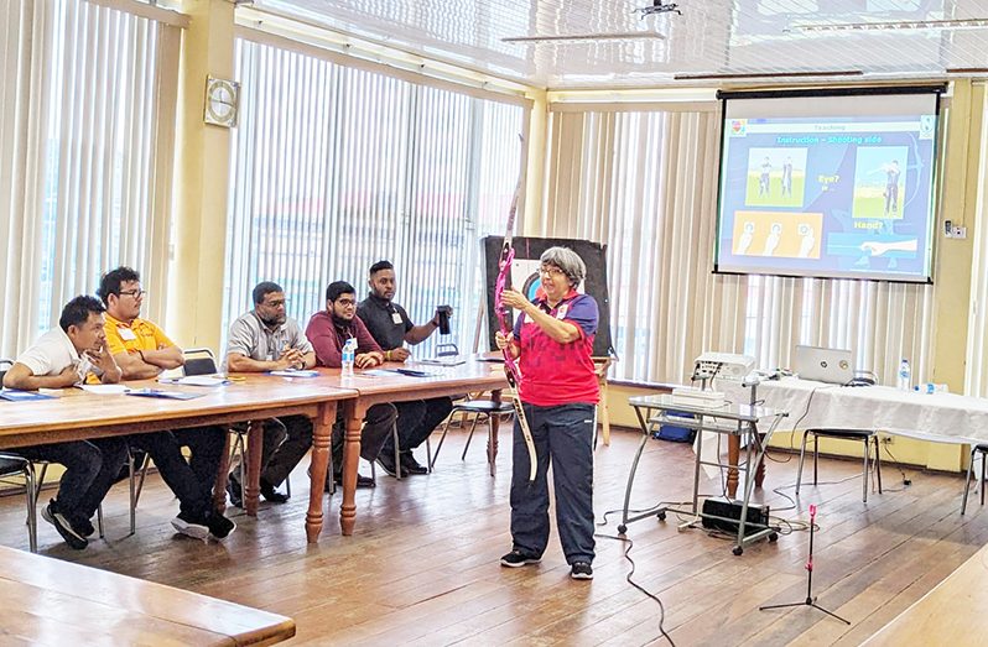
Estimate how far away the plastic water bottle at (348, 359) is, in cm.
606.6
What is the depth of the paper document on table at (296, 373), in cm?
602.3
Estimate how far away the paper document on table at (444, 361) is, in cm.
706.2
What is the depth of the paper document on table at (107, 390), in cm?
494.1
